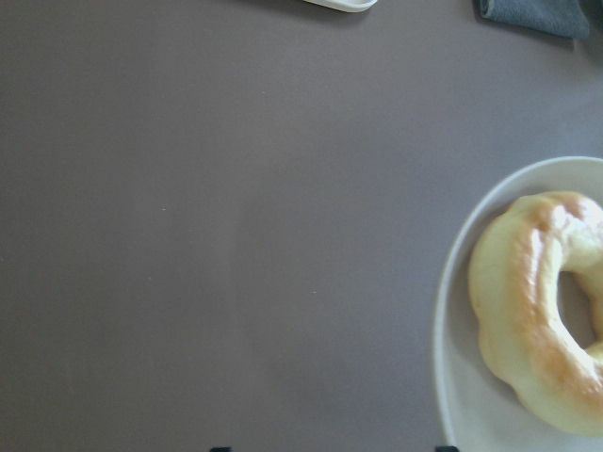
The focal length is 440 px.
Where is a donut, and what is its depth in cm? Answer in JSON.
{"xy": [549, 233], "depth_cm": 18.2}
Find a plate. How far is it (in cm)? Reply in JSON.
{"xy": [482, 416], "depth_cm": 18.4}
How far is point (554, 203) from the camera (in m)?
0.18
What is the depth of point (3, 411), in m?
0.22
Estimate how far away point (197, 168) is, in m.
0.28
